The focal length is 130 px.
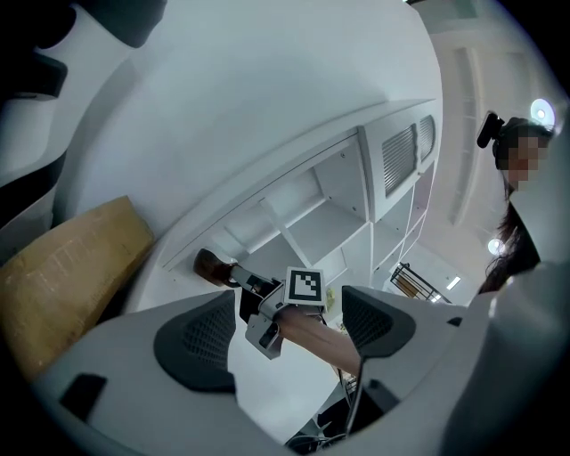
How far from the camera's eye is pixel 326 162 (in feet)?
1.31

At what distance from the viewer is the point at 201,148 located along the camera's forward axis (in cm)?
33.2

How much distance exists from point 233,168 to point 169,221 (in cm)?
28.4

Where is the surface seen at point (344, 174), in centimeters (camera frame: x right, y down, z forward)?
(17.0, -15.5, 36.1)

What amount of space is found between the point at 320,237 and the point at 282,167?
0.974ft

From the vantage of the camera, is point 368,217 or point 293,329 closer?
point 293,329

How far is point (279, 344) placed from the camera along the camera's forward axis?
0.20 m

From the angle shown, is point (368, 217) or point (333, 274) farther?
point (333, 274)

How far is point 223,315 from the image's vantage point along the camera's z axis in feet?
0.21

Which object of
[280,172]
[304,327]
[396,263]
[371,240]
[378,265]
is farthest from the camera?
[396,263]

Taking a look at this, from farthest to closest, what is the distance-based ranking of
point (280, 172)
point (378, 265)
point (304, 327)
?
point (378, 265) → point (280, 172) → point (304, 327)

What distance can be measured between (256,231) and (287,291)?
1.206ft

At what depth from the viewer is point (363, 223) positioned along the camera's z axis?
0.41m

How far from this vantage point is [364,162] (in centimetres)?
28.6

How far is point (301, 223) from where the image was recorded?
0.55 m

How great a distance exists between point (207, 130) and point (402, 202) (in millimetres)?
879

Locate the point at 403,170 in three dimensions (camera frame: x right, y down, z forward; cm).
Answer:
(40.0, -19.4, 35.5)

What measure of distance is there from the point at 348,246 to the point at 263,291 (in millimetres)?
631

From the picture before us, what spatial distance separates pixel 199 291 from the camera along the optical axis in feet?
0.89

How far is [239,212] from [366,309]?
0.23 meters

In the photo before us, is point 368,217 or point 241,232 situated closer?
point 368,217

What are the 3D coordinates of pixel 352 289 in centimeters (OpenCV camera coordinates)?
(4.1, 3.9, 7.4)

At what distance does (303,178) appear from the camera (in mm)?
509
